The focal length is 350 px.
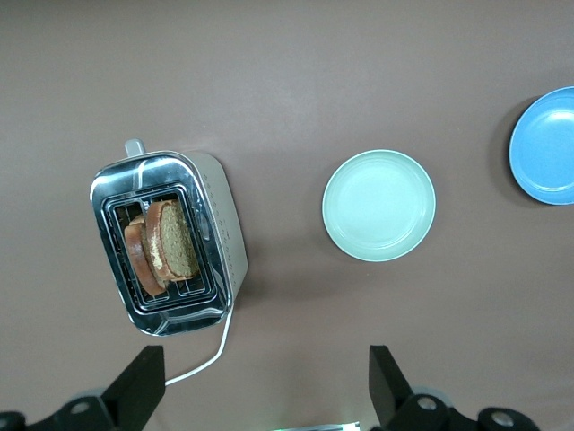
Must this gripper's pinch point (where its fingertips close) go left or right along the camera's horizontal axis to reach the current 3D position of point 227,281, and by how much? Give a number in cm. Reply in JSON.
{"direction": "left", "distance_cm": 7.5}

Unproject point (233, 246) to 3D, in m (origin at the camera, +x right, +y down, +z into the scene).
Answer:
(-0.088, 0.042, 0.545)

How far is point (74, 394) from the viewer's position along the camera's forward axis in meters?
0.713

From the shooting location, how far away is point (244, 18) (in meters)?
0.576

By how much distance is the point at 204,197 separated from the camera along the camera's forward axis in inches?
17.87

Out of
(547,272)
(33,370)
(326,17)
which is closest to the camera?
(326,17)

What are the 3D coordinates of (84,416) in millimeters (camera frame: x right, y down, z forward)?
(-59, 56, 99)

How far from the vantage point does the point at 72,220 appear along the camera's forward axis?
64.5 centimetres

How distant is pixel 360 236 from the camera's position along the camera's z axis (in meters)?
0.635

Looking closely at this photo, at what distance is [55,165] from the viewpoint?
0.626m

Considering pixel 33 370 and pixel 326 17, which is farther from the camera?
pixel 33 370

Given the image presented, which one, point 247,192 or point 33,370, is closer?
point 247,192

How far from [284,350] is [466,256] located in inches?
15.50

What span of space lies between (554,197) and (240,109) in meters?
0.574

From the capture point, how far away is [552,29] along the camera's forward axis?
573 millimetres

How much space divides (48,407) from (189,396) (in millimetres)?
298

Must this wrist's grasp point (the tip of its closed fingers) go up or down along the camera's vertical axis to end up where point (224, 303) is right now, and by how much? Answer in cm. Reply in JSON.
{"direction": "down", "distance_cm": 5.4}

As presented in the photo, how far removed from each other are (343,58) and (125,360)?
0.709m

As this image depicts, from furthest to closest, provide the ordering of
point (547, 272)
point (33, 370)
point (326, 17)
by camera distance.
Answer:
point (33, 370) → point (547, 272) → point (326, 17)

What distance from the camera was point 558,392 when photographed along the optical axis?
2.292ft

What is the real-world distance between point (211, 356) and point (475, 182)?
60.3 centimetres

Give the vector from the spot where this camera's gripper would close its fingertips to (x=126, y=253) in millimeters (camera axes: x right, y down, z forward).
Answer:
(-211, -16, 303)

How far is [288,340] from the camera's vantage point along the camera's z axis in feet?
2.246

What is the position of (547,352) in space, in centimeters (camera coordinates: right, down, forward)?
(51.0, 26.3, 68.2)

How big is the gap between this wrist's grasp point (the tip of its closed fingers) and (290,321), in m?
0.530

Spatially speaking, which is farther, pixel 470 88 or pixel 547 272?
pixel 547 272

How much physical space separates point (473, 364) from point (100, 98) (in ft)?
2.840
